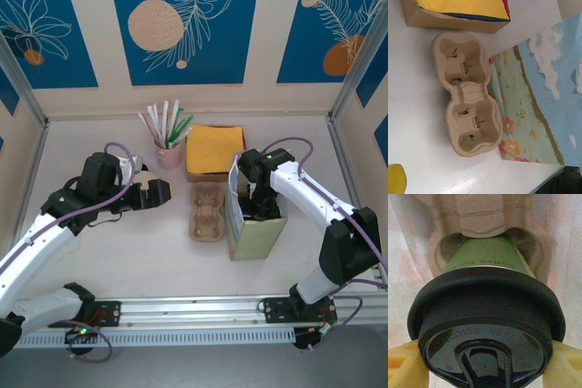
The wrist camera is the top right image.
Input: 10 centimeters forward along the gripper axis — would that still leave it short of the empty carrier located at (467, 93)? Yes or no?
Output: yes
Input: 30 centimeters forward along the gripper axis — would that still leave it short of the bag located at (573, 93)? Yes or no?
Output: no
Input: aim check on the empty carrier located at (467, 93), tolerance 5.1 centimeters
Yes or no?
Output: no
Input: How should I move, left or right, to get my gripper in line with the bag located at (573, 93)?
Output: right
